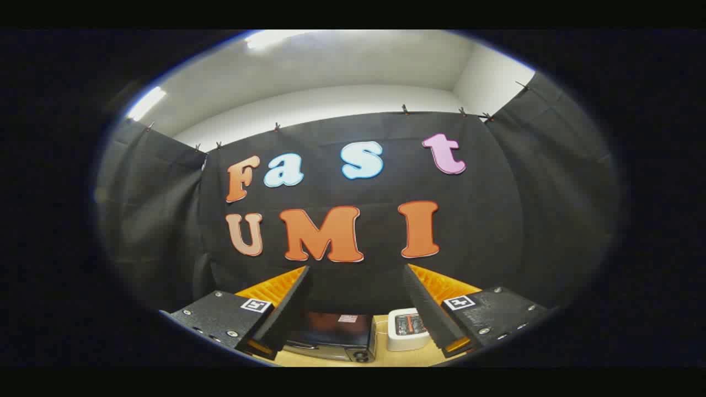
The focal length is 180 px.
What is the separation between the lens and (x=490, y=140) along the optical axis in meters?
0.81

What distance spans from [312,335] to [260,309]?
60.6cm

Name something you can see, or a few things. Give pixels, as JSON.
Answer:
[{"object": "small white slot toaster", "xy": [405, 329]}, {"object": "dark toaster oven", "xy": [331, 333]}, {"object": "light wooden table", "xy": [386, 358]}]

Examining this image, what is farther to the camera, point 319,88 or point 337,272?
point 319,88

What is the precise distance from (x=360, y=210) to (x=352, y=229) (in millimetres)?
99

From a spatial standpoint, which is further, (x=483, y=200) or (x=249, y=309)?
(x=483, y=200)

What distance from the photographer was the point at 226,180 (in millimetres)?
899

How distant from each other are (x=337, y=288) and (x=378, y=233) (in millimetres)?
336

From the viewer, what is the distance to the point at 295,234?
2.580ft

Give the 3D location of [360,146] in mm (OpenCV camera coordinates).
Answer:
(13, -326, 831)

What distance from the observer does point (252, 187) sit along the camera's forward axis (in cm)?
86.3

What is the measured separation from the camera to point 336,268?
2.446 feet

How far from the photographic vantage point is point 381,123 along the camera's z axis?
33.55 inches

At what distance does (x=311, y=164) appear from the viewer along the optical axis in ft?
2.75

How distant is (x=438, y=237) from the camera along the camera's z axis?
0.74 m

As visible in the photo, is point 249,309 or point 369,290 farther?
point 369,290

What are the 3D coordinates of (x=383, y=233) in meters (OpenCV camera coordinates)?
(0.108, 0.136, 0.757)

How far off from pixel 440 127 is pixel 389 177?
1.546 feet
